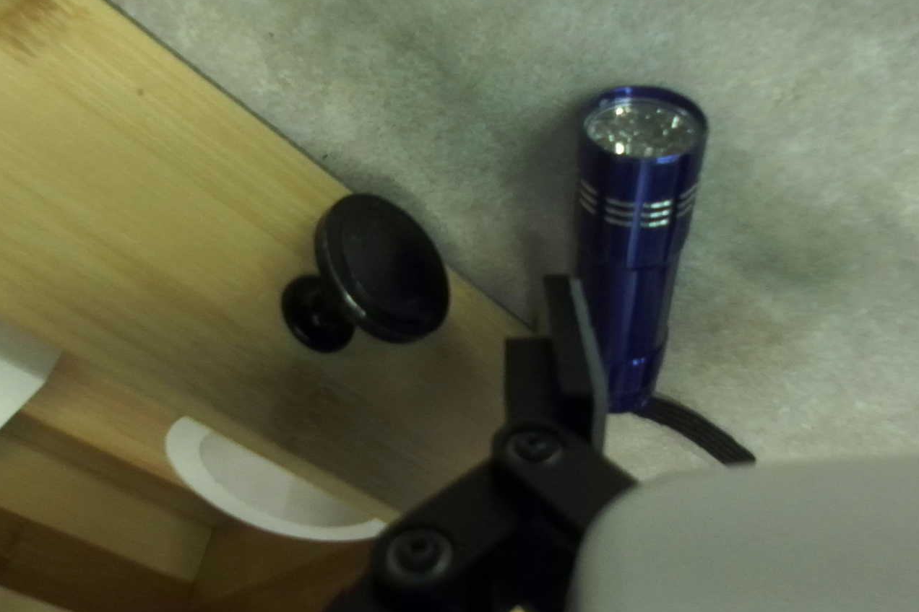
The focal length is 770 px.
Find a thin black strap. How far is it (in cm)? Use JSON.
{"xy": [667, 413], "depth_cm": 23.9}
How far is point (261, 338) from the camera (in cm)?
14.5
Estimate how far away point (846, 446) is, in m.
0.245
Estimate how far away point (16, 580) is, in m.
0.252
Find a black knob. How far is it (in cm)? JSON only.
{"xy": [378, 288], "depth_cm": 13.8}
